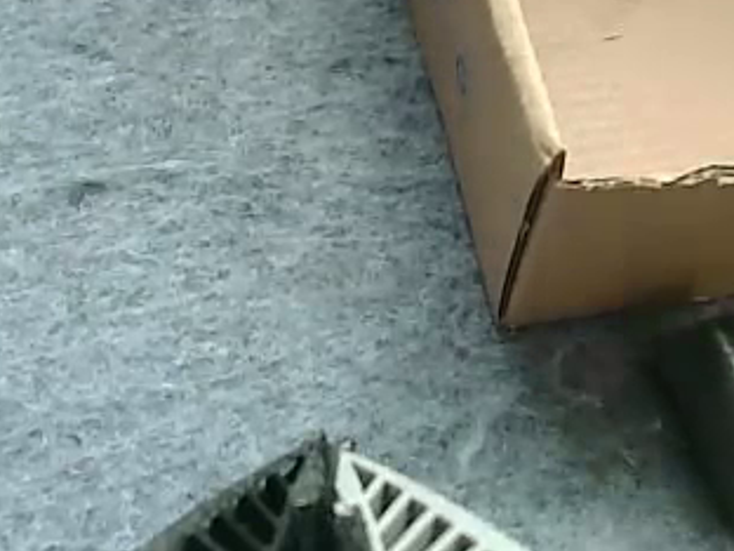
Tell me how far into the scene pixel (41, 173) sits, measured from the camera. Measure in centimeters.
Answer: 21 centimeters
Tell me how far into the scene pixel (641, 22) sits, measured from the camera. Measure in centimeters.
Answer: 23 centimeters
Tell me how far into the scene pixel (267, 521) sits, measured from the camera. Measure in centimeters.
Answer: 11 centimeters
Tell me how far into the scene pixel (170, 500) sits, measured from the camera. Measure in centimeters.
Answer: 18 centimeters
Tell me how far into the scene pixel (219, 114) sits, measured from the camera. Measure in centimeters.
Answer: 22 centimeters
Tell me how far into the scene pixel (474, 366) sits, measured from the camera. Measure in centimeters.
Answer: 19 centimeters
